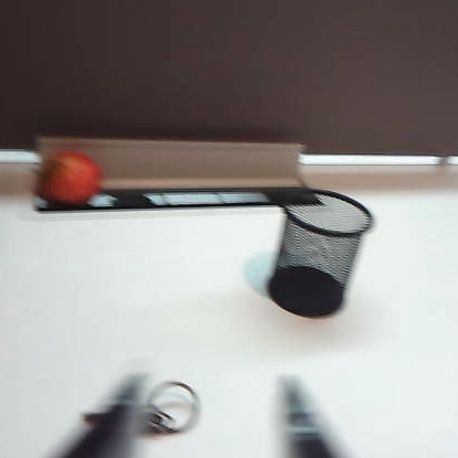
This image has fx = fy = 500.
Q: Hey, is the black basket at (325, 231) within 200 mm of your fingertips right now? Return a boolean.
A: False
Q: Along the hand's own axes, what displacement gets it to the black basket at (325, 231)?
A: 64 mm right, 163 mm down, 306 mm forward
